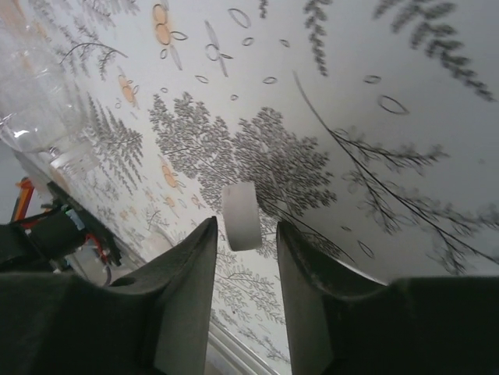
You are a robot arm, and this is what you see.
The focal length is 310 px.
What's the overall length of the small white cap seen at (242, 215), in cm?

My estimate is 3.0cm.

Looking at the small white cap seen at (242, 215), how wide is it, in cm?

Something like 1.5cm.

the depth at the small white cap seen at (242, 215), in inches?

Roughly 5.3in.

